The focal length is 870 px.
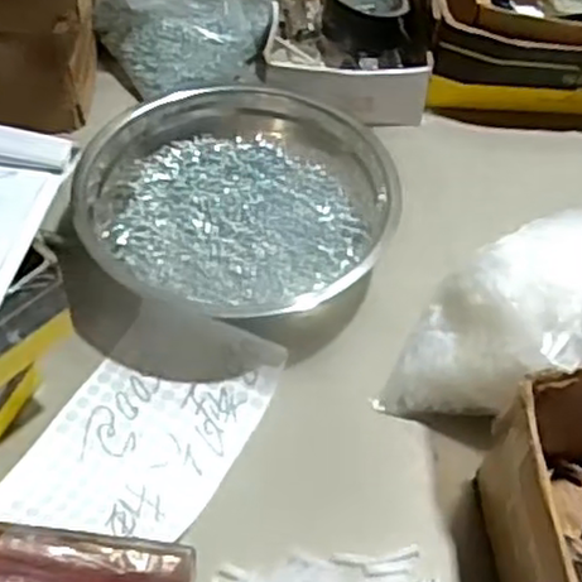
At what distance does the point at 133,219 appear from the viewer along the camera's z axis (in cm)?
72.0

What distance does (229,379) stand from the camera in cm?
66.2

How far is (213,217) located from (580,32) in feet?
1.22

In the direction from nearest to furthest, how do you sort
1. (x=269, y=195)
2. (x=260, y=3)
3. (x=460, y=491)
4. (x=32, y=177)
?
(x=32, y=177) < (x=460, y=491) < (x=269, y=195) < (x=260, y=3)

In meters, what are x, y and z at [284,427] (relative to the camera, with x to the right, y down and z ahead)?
(-0.004, 0.096, 0.638)

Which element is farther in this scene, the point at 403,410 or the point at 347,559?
the point at 403,410

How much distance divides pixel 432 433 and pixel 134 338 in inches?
9.20

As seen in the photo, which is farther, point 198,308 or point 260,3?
point 260,3

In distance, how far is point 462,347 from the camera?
0.63m

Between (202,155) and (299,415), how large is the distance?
0.26 metres

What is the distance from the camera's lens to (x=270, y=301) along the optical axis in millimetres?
676

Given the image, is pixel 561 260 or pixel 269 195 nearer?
pixel 561 260

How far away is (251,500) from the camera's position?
603 mm

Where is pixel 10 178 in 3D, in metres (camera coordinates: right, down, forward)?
(-0.175, -0.071, 0.551)

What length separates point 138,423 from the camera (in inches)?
25.14

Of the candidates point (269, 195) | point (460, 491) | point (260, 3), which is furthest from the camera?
point (260, 3)

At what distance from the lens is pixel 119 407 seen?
645mm

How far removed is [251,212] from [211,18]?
0.721 feet

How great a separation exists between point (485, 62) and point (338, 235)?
241 millimetres

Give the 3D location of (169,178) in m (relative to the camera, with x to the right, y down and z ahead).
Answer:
(-0.104, -0.097, 0.749)

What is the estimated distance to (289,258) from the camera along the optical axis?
2.338ft

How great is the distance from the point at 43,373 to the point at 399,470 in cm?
26.9

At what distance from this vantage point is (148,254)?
0.70 meters
